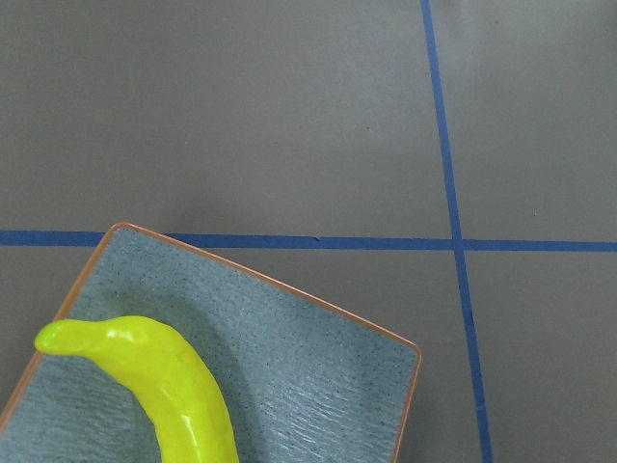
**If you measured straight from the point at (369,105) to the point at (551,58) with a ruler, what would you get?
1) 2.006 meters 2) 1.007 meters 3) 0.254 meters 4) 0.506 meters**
3)

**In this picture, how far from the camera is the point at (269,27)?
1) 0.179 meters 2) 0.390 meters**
2)

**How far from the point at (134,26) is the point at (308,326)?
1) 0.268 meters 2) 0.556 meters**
1)

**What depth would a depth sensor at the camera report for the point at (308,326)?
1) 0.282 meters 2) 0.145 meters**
1)

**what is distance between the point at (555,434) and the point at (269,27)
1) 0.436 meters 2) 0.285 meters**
1)

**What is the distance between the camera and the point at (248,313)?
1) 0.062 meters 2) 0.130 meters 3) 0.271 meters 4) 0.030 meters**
3)

